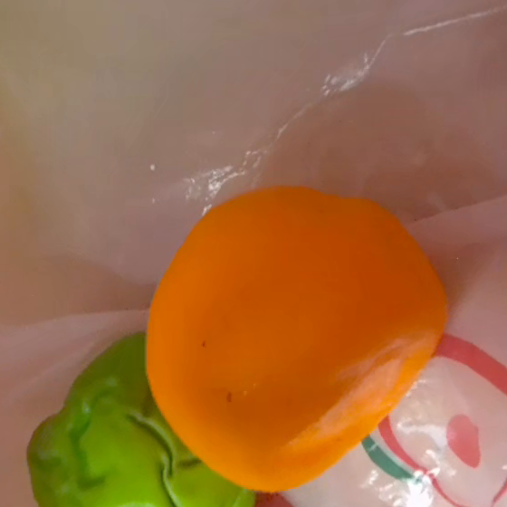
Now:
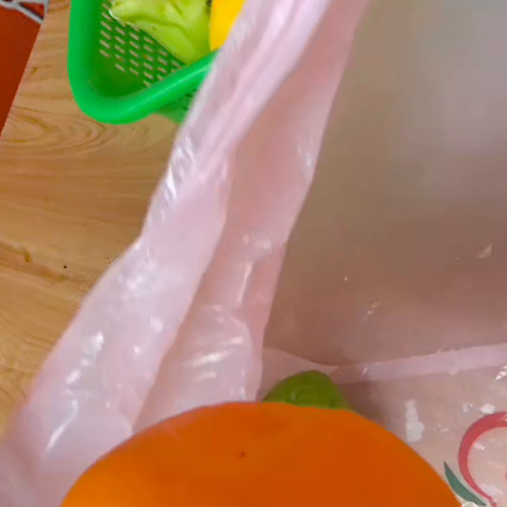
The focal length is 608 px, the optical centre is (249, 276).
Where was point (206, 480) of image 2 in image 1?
moved
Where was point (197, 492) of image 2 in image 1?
moved
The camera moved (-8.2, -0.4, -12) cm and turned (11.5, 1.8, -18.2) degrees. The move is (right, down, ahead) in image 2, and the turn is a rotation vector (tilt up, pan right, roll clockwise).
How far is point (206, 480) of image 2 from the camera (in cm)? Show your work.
Same point in image 1: it moved, so can't triangulate
Estimated depth ~ 8.2 cm
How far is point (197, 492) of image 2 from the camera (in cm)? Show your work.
Same point in image 1: it moved, so can't triangulate
Estimated depth ~ 8.0 cm
